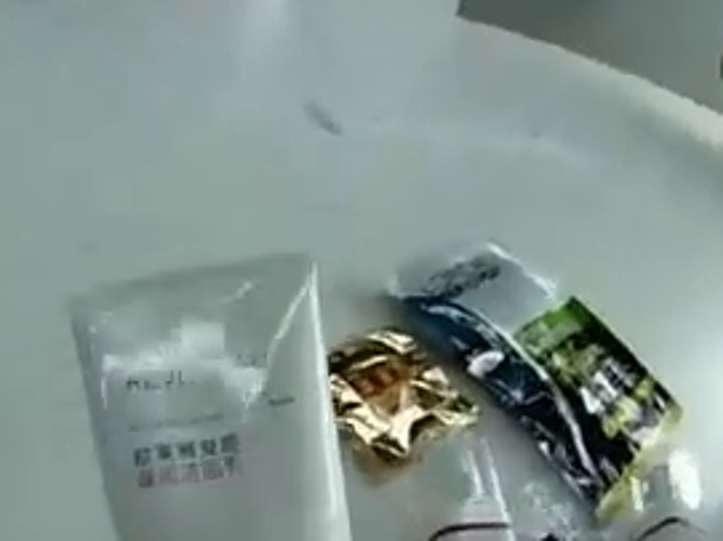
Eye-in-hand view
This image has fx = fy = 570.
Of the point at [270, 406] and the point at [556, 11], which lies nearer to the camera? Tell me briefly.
The point at [270, 406], by the look of it.
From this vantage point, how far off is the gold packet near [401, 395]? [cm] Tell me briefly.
Maybe 23.3 centimetres.
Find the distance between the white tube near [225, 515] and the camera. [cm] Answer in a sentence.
Its depth is about 8.2 centimetres.
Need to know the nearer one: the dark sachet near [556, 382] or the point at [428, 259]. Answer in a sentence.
It's the dark sachet near [556, 382].
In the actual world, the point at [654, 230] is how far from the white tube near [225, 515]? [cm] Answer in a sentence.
The distance is about 49.9 centimetres.
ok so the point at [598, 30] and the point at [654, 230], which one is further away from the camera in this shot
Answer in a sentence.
The point at [598, 30] is further.
